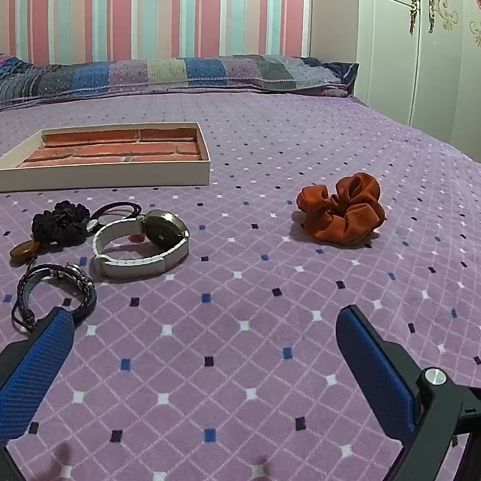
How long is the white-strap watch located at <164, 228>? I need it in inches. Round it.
That's around 3 inches.
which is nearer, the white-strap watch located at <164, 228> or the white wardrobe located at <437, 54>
The closer one is the white-strap watch.
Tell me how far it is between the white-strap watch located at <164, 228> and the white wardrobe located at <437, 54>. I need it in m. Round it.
Roughly 1.87 meters in a straight line.
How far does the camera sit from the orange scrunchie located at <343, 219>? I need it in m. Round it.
Maybe 0.28 meters.
